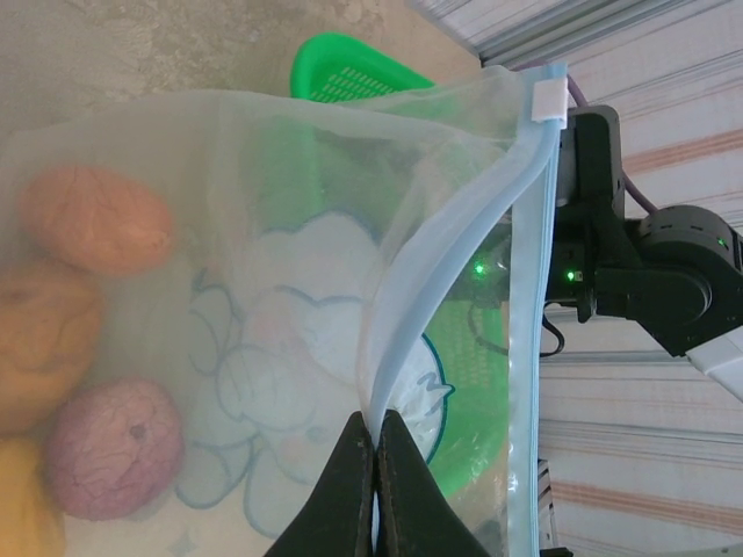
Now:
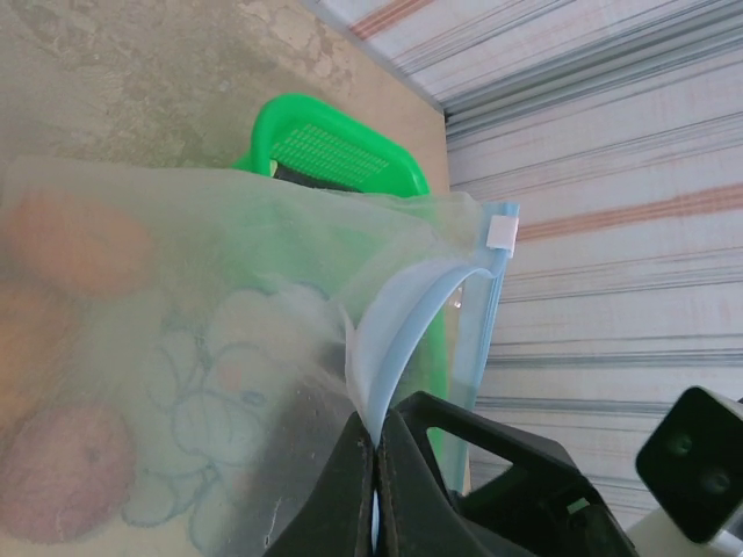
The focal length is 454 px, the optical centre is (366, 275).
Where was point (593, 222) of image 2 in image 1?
[650, 161]
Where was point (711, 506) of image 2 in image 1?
moved
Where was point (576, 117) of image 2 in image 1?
[627, 48]
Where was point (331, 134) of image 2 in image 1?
[370, 77]
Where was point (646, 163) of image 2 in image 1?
[710, 90]
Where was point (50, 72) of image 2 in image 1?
[78, 28]
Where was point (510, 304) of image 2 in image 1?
hidden
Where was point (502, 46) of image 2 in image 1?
out of view
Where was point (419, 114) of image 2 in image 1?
[455, 59]
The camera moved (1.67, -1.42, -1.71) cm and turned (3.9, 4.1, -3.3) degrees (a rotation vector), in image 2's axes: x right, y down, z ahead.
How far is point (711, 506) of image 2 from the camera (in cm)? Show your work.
Same point in image 1: it moved, so can't triangulate
Estimated depth: about 14.1 cm
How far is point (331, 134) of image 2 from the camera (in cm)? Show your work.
Same point in image 1: (370, 77)
Lens distortion: small
Without the rotation = (370, 77) rotated by (-3.9, -4.1, 3.3) degrees = (348, 112)
Shift in y = 112 - 134 = -22 px
Pixels from centre = 112 - 275 = -163 px
Depth = (focal length * move down - pixels from centre * move ahead) / shift = (454 * (-1.42) - (-163) * (-1.71)) / (-22) = (-644.68 - 278.73) / (-22) = -923.41 / (-22) = 42.0 cm
